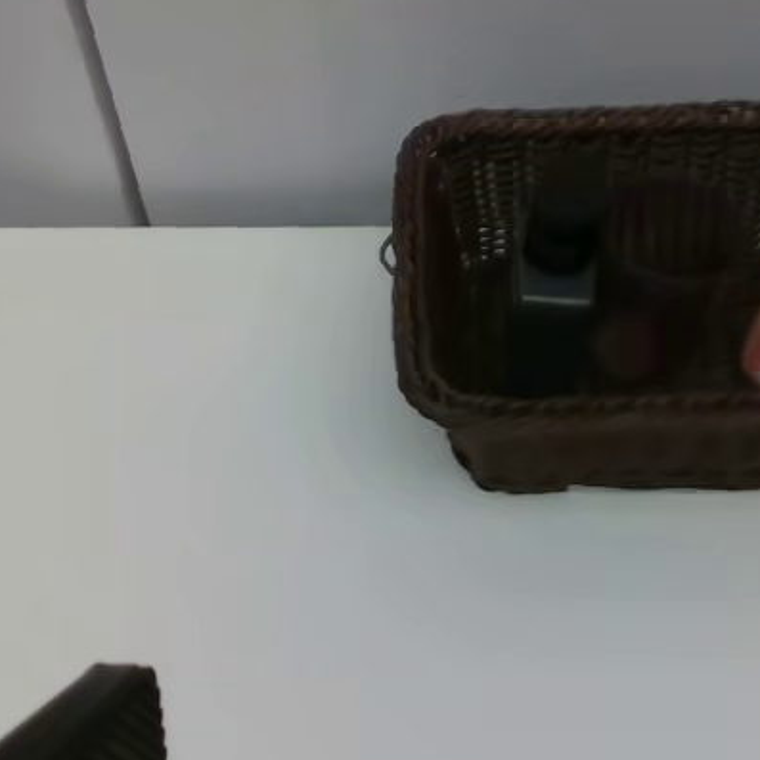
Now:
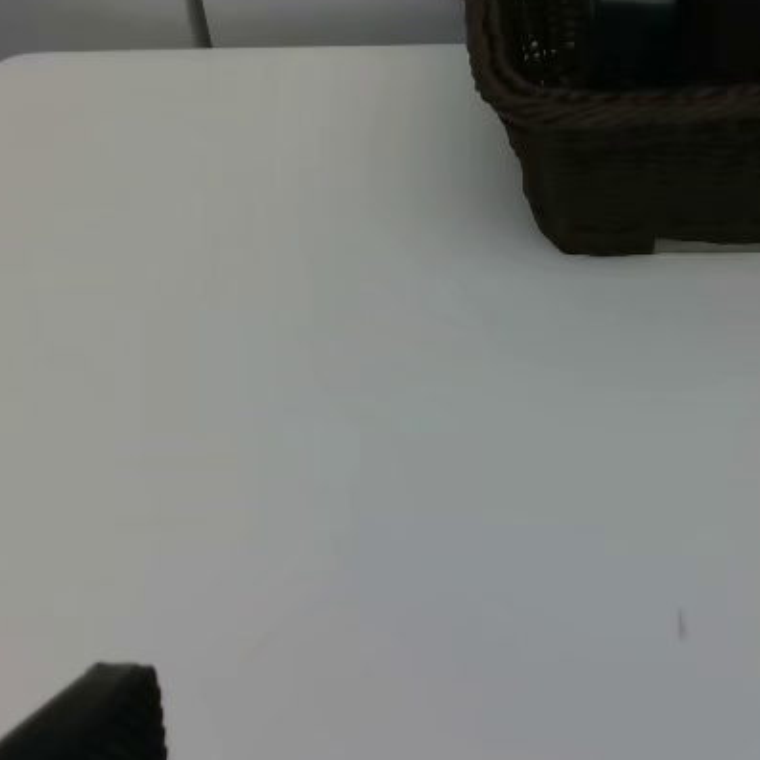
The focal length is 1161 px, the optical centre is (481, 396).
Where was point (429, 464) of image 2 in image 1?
[350, 741]
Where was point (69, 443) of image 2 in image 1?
[3, 715]
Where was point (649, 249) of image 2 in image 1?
[564, 489]
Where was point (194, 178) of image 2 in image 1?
[122, 388]
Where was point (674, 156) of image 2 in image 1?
[587, 442]
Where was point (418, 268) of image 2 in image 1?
[342, 504]
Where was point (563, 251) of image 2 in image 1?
[481, 487]
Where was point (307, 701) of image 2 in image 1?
out of view
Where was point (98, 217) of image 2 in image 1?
[26, 436]
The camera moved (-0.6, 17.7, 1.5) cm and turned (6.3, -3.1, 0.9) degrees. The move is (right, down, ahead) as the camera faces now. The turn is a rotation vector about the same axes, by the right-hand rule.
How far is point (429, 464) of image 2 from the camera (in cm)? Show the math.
In image 1: (350, 741)
Lens distortion: small
Corrected for the turn = (350, 741) rotated by (-6.3, 3.1, -0.9) degrees = (416, 885)
Shift in y = 885 − 464 = 421 px
Pixels from centre = 885 − 396 = 489 px
Depth = (focal length × move down − pixels from centre × move ahead) ÷ shift = (1161 × 17.7 − 489 × 1.5) ÷ 421 = (20549.7 − 733.5) ÷ 421 = 19816.2 ÷ 421 = 47.1 cm
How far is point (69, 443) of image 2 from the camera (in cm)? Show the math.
In image 1: (3, 715)
Lens distortion: small
Corrected for the turn = (3, 715) rotated by (-6.3, 3.1, -0.9) degrees = (65, 856)
Shift in y = 856 − 443 = 413 px
Pixels from centre = 856 − 396 = 460 px
Depth = (focal length × move down − pixels from centre × move ahead) ÷ shift = (1161 × 17.7 − 460 × 1.5) ÷ 413 = (20549.7 − 690) ÷ 413 = 19859.7 ÷ 413 = 48.1 cm
